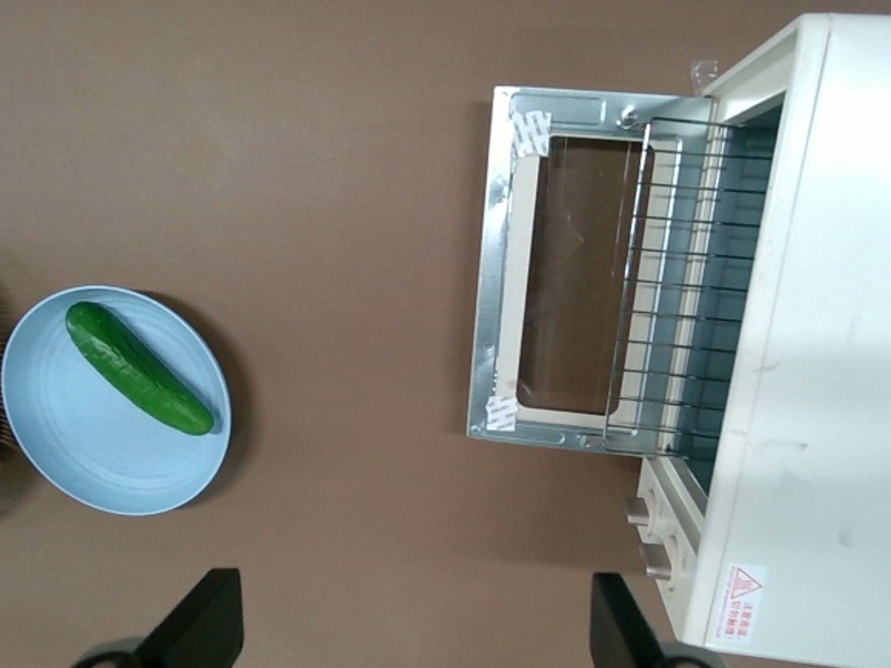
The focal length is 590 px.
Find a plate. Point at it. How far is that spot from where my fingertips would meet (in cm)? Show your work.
Where the fingertips would meet: pixel (427, 572), depth: about 15.5 cm
Plate: pixel (91, 441), depth: about 58.5 cm
Forward = object depth - fingertip depth = 58.5 - 15.5 = 43.0 cm
Right of the fingertips: about -36.2 cm
Down from the fingertips: about 1.9 cm
Straight-line distance = sqrt(forward^2 + right^2 + down^2) = sqrt(43.0^2 + (-36.2)^2 + 1.9^2) = 56.2 cm
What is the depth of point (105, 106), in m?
0.510
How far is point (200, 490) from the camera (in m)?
0.563
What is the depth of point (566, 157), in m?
0.495
